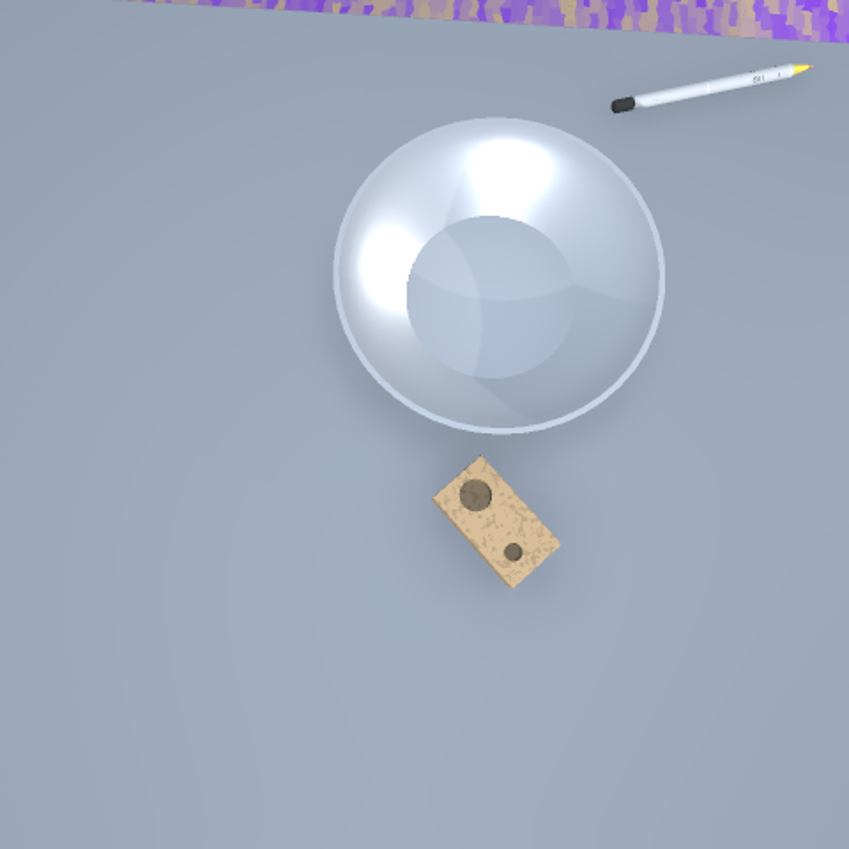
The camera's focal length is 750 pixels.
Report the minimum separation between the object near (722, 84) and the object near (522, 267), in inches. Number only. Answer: 2.5
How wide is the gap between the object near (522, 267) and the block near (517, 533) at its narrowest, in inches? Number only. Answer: 0.7
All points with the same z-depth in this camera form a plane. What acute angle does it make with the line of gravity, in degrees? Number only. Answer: 81
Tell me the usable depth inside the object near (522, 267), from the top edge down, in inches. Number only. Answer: 1.5
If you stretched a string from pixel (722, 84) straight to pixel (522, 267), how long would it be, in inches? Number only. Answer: 6.5
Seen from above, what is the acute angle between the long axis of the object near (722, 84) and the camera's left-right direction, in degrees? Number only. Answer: 12
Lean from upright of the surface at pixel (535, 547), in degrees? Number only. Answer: 90
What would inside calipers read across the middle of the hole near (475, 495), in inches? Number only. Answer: 0.7
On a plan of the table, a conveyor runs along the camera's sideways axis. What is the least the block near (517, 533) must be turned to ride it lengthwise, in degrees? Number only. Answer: 49
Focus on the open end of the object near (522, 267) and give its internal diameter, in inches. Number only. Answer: 6.5
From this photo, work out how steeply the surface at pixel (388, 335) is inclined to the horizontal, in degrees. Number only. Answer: 42
